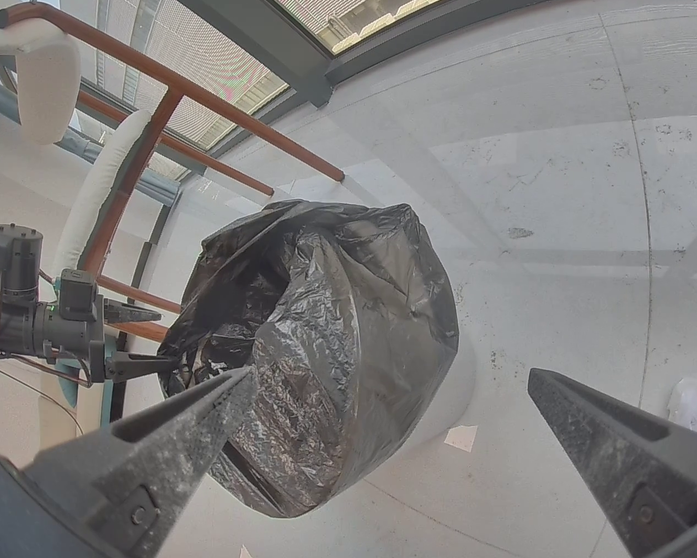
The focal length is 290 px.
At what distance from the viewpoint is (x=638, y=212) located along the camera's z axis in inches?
8.34

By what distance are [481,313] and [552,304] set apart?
8.9 centimetres

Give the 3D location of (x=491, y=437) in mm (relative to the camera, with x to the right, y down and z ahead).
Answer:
(159, 191, 290)

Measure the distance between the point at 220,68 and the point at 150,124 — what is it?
2.422 feet

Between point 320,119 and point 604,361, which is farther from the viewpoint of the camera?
point 320,119

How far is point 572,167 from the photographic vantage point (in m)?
0.275

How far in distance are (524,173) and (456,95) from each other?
23.5 centimetres

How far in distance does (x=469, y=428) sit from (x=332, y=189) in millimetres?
538

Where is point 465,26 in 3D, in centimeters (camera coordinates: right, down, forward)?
(25.4, -57.6, 46.1)

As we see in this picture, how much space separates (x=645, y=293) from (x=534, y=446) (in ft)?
0.670

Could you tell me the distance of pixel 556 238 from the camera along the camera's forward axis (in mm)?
281

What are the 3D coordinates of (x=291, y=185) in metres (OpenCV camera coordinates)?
(-0.167, -0.261, 0.788)

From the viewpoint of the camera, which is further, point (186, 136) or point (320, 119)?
point (186, 136)

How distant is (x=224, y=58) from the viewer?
813mm

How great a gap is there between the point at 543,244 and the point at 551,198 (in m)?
0.063

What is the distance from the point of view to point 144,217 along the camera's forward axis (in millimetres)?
1965

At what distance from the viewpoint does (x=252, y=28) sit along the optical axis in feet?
1.786

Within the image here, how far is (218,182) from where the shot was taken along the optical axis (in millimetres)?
1314

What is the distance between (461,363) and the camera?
13.31 inches

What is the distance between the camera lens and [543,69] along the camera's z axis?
31.6 centimetres

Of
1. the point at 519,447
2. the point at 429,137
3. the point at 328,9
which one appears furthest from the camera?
the point at 328,9

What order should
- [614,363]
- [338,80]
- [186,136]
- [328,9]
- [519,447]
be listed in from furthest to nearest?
[186,136], [338,80], [328,9], [519,447], [614,363]
